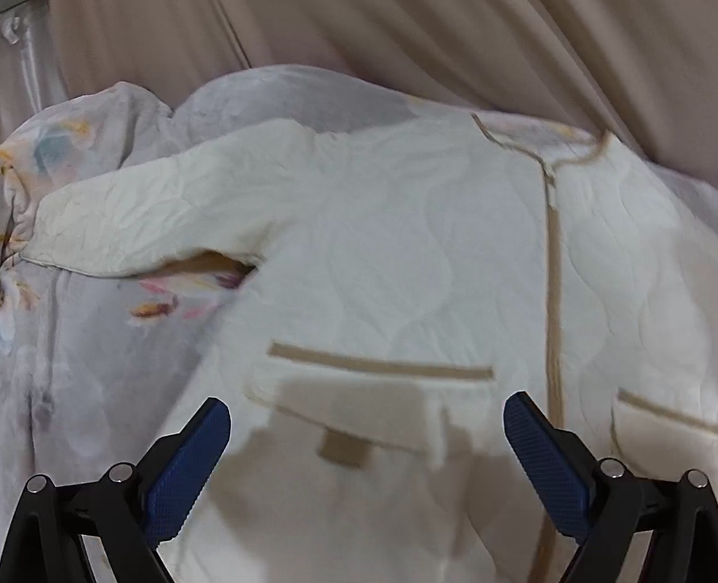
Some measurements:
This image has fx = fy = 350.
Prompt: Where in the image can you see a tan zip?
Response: (554,297)

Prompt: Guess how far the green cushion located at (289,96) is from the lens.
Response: not in the image

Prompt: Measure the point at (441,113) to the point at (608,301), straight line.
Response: about 332 mm

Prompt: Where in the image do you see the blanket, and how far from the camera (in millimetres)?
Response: (82,382), 245 mm

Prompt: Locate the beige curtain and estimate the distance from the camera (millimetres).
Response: (422,13), 328 mm

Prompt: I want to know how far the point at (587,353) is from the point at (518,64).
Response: about 364 mm

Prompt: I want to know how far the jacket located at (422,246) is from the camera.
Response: about 289 mm

